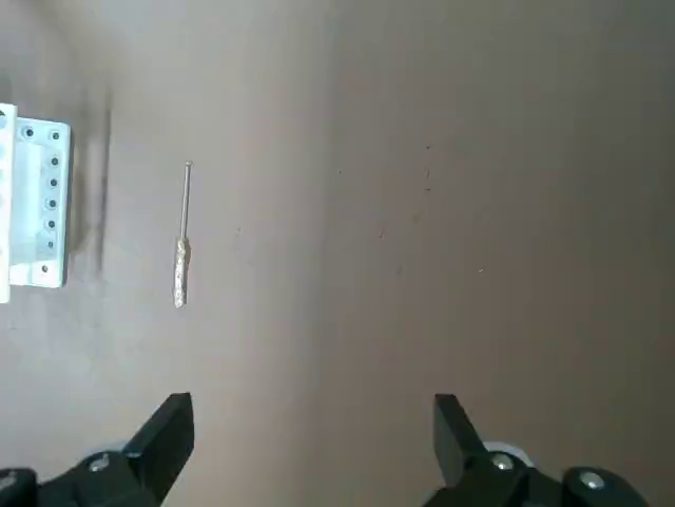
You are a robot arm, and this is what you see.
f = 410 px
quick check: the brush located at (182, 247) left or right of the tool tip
left
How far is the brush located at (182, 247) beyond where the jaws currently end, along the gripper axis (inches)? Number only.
16
